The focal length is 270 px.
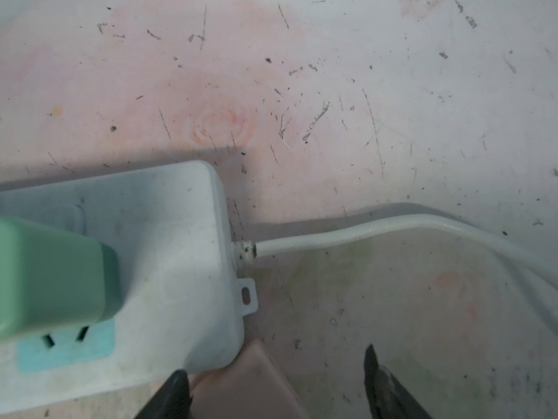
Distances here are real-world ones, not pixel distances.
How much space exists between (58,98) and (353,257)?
0.182 meters

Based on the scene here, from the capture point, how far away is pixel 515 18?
0.608 feet

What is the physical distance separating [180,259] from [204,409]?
5.1 cm

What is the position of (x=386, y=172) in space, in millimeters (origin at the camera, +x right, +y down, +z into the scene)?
(60, -19, 152)

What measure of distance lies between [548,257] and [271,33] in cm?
19.6

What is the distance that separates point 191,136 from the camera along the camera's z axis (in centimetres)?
15.2

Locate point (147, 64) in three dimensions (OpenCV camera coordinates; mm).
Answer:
(-77, -79, 162)

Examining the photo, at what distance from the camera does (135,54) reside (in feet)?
0.536

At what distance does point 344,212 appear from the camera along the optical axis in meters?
0.145

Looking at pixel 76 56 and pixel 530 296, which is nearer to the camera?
pixel 530 296

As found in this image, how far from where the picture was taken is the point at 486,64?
175 mm

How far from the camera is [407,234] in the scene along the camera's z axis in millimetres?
144

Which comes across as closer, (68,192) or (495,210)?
(68,192)

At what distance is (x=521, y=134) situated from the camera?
16.3 cm

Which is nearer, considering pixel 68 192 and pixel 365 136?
pixel 68 192

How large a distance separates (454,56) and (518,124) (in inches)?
2.12

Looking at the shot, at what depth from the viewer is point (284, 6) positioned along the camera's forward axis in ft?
0.583

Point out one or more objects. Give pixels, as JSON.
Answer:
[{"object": "brownish-pink plug", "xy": [251, 401]}]
